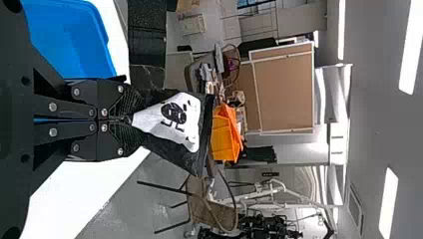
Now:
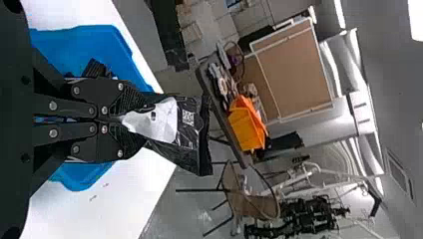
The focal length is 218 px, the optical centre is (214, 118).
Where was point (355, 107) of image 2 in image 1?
[332, 137]
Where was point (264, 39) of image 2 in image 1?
[265, 50]
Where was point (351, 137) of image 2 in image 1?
[322, 165]
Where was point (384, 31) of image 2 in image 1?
[376, 73]
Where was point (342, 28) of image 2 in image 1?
[340, 60]
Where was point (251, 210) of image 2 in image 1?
[209, 219]
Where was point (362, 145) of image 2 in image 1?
[330, 175]
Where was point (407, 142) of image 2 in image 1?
[370, 182]
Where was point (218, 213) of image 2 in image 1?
[176, 212]
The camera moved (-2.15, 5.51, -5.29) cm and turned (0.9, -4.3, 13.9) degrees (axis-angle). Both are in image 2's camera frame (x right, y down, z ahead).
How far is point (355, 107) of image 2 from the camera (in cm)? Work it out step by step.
In image 1: (332, 137)
Lens distortion: small
With the camera's turn undone = (332, 137) rotated by (-0.9, 4.3, -13.9) degrees = (356, 109)
Shift in y = 109 - 107 = 2 px, too small to triangulate
Estimated depth ≈ 386.3 cm
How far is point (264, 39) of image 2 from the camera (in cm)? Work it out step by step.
In image 1: (265, 50)
Lens distortion: small
With the camera's turn undone = (265, 50) rotated by (-0.9, 4.3, -13.9) degrees = (264, 40)
Shift in y = 40 - 39 = 1 px, too small to triangulate
Estimated depth ≈ 323.2 cm
